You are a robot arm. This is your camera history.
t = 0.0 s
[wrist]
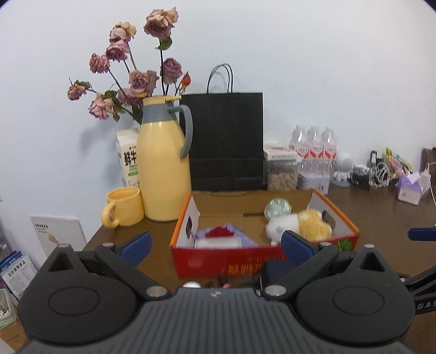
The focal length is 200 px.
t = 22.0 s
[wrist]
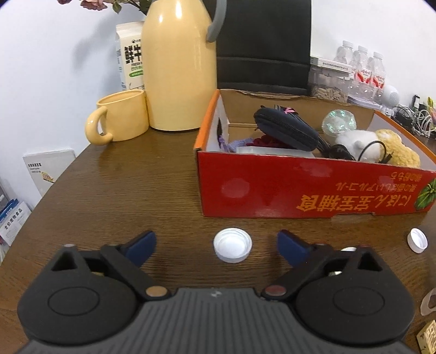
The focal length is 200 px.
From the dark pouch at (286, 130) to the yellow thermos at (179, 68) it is 21.5cm.
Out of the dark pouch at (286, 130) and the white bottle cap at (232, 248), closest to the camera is the white bottle cap.
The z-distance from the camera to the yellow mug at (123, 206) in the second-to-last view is 47.3cm.
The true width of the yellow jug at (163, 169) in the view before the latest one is 13.2cm.
